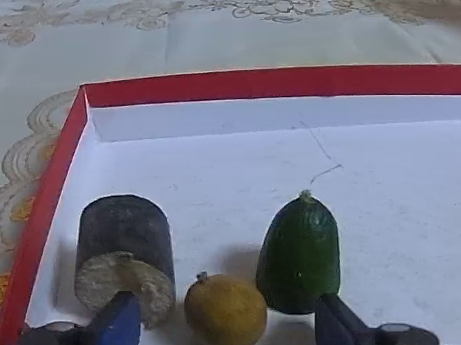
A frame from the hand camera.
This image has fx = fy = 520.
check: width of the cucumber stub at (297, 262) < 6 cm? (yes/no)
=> yes
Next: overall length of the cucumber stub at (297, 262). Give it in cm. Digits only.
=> 4
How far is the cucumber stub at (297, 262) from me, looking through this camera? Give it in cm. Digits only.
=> 17
